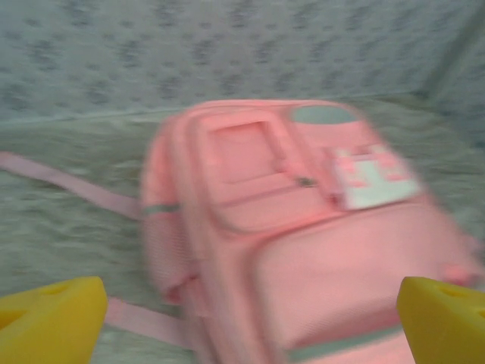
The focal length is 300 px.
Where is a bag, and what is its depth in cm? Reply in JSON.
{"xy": [286, 221], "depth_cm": 27.9}
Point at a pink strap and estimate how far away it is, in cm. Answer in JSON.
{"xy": [139, 320], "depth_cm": 31.5}
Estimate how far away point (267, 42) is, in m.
0.527
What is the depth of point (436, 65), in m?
0.727
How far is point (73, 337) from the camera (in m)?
0.080
